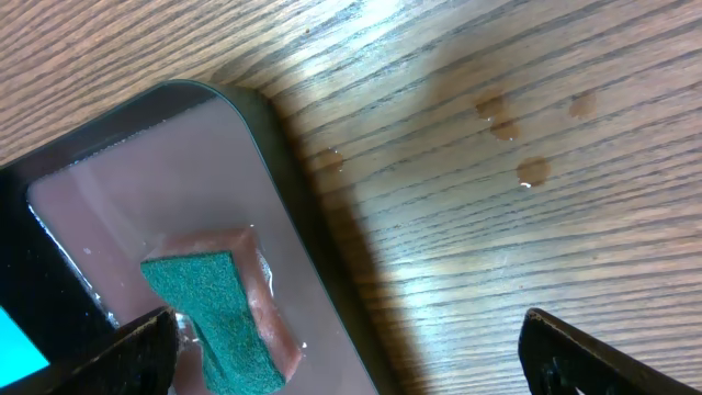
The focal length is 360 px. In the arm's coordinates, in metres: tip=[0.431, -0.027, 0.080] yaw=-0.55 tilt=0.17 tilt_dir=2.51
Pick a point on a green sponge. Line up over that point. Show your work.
Green sponge: at (214, 313)
Going straight down, the gripper lands at: (378, 199)
Error right in the image ≈ -0.079 m
Error up in the image ≈ -0.058 m
Image right, in the arm's axes = (cos(yaw), sin(yaw)) = (cos(-0.55), sin(-0.55)) = (0.853, -0.523)
Image up, in the arm's axes = (-sin(yaw), cos(yaw)) = (0.523, 0.853)
Move = error right × image right + error up × image up = -0.079 × (0.853, -0.523) + (-0.058) × (0.523, 0.853) = (-0.098, -0.008) m
Target = tip + move = (0.431, -0.027) + (-0.098, -0.008) = (0.333, -0.035) m
Distance to move = √((-0.098)² + (-0.008)²) = 0.098 m
Lined up before the move (within 0.02 m)? 0.098 ≥ 0.02, so no
